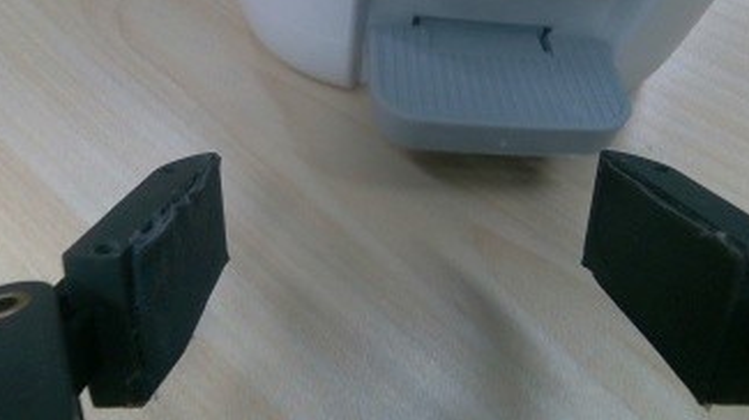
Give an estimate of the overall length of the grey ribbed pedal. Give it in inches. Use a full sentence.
At full length, the grey ribbed pedal measures close to 2.6 inches.
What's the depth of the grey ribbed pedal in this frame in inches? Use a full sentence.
The image puts the grey ribbed pedal at a depth of 5.1 inches.
